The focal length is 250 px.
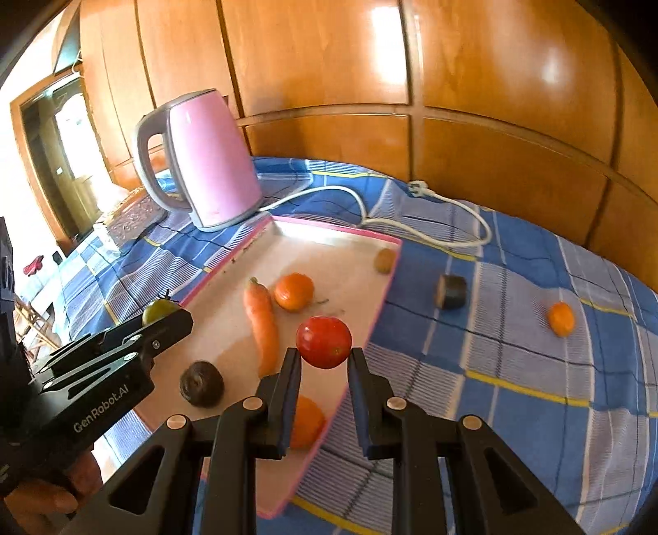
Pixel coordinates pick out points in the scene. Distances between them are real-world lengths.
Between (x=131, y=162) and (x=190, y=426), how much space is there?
1.264 metres

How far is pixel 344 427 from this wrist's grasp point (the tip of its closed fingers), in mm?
85

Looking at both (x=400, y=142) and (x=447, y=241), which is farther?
(x=400, y=142)

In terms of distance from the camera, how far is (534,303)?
22.1 centimetres

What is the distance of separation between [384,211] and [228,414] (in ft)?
1.187

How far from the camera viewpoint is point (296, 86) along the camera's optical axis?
1.219 ft

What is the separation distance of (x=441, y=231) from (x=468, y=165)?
16.1 cm

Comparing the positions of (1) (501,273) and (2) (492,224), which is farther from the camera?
(2) (492,224)

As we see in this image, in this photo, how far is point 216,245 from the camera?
1.210 ft

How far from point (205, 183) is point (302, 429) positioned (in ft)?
1.208

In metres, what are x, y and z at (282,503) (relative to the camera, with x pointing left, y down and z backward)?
(0.025, 0.136, -0.115)

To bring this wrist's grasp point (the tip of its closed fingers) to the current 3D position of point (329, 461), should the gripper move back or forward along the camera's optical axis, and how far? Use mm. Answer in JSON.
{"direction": "forward", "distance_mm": 25}

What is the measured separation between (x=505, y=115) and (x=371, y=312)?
37.4cm

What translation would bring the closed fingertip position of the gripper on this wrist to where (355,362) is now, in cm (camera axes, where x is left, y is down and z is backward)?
(-1.3, -0.4, 2.4)

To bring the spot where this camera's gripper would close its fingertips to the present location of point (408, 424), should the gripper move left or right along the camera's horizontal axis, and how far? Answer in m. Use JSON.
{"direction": "right", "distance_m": 0.025}

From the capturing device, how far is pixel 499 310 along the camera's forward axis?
0.229m

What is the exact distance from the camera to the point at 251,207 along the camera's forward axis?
16.11 inches

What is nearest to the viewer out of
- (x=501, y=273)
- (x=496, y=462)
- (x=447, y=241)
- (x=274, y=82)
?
(x=496, y=462)

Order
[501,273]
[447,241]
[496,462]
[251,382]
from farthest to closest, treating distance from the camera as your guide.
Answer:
1. [447,241]
2. [501,273]
3. [251,382]
4. [496,462]

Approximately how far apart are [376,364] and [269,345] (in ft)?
0.313

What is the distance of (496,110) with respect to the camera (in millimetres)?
248

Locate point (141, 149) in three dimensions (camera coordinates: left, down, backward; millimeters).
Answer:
(262, -200, -256)

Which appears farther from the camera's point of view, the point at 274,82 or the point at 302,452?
the point at 274,82

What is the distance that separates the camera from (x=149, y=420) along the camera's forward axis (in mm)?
176

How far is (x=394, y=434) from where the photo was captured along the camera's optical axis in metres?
0.067

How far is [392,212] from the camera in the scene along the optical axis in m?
0.363

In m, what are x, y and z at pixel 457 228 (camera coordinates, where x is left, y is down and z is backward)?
(-0.190, -0.082, -0.313)
